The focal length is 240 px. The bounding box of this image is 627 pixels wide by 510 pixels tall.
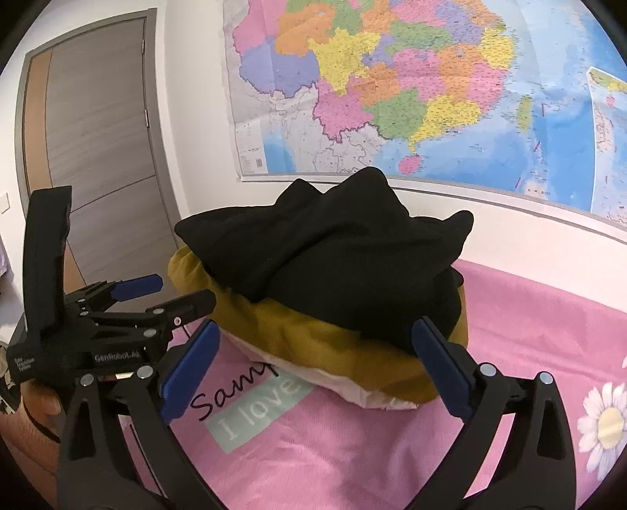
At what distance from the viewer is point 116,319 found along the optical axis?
9.9cm

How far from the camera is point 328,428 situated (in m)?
0.191

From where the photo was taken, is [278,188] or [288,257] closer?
[288,257]

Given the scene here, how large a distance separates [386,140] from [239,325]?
1.027 feet

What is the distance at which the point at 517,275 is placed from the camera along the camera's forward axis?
0.246m

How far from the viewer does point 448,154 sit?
0.257 meters

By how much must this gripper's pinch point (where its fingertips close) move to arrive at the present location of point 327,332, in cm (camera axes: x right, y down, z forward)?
(0.9, 1.9, 5.6)

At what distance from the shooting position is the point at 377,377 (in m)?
0.160

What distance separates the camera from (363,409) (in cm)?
20.2

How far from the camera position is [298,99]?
15.19 inches

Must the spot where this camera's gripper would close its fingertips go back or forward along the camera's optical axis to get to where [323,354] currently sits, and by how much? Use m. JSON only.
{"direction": "forward", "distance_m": 0.048}

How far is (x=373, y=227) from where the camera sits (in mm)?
196

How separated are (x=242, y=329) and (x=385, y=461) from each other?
0.192 metres

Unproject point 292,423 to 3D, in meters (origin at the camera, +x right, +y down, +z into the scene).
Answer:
(-0.022, 0.160, 0.201)

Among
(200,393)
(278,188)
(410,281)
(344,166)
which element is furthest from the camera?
(278,188)

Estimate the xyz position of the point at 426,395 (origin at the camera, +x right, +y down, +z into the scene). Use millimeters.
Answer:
(83, 99, 146)

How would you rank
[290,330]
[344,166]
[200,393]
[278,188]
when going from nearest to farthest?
[290,330]
[200,393]
[344,166]
[278,188]

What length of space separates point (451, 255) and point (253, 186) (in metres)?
0.556

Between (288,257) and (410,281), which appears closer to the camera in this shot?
(410,281)

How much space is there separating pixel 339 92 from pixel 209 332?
38.8 centimetres

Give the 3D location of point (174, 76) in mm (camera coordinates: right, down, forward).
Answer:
(-630, -828, 717)

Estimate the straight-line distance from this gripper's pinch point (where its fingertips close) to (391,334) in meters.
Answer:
0.063

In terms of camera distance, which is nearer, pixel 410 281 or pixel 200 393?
pixel 410 281

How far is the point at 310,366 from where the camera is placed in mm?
195

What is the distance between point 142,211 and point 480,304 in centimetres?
136.8

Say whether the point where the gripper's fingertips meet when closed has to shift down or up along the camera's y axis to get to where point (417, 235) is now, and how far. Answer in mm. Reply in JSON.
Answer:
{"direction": "up", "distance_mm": 56}

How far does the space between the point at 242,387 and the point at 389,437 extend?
0.168m
